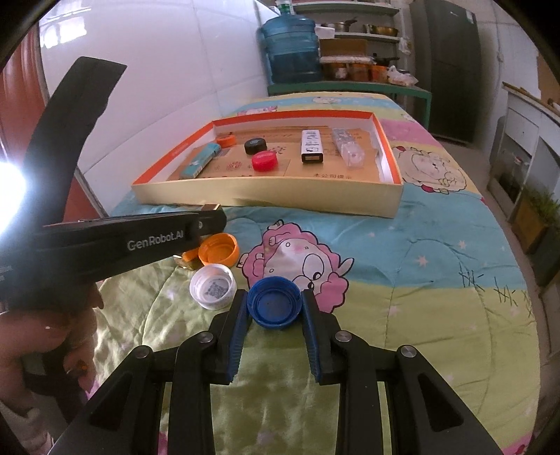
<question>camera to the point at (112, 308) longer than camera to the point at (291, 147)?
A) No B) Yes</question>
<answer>A)</answer>
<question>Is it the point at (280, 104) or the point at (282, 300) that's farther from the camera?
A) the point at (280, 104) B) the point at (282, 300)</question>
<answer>A)</answer>
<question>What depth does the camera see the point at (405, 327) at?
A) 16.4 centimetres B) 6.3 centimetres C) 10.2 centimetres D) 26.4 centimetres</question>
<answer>C)</answer>
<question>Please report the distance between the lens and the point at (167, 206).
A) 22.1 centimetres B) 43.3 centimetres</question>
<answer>A)</answer>
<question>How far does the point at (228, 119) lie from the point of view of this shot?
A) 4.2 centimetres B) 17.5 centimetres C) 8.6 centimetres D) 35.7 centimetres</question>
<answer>D)</answer>
